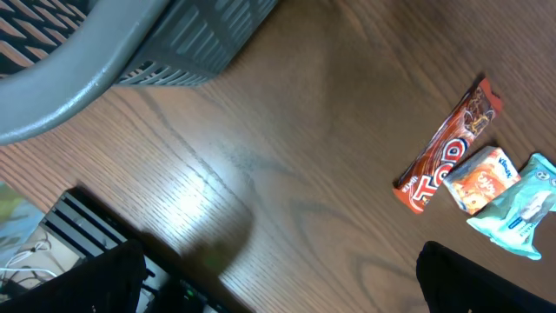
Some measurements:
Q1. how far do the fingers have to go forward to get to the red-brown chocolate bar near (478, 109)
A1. Something like 257 mm.

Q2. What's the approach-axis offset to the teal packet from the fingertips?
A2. Looks like 200 mm.

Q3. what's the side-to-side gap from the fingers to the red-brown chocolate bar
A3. Looks like 238 mm right.

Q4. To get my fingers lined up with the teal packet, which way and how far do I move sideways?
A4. Something like 277 mm right.

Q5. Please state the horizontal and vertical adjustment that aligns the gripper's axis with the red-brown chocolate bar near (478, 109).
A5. You'd move 238 mm right and 24 mm down.

